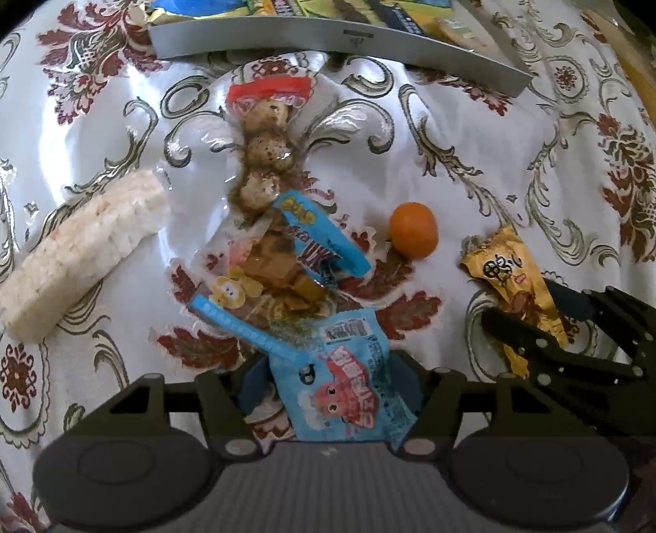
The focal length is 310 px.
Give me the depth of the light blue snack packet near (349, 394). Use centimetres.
13 cm
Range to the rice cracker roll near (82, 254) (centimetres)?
12 cm
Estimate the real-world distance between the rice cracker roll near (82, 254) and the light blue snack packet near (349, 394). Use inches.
6 in
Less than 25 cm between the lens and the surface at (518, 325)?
yes
